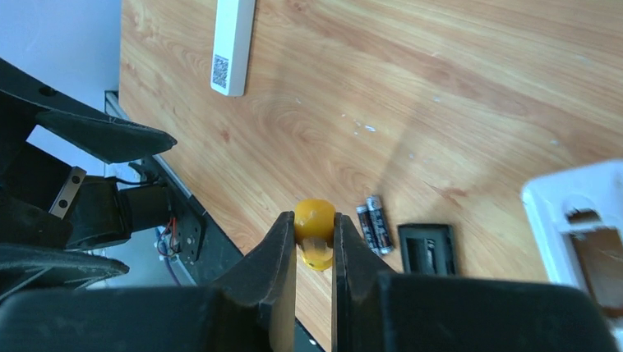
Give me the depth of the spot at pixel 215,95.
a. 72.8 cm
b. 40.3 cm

b

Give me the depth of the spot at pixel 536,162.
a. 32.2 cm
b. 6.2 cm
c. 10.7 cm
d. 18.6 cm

d

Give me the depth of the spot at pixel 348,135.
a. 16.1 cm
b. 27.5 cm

b

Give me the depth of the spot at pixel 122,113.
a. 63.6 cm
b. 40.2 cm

a

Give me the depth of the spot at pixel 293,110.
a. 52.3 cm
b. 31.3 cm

b

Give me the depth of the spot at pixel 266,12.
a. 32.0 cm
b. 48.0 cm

a

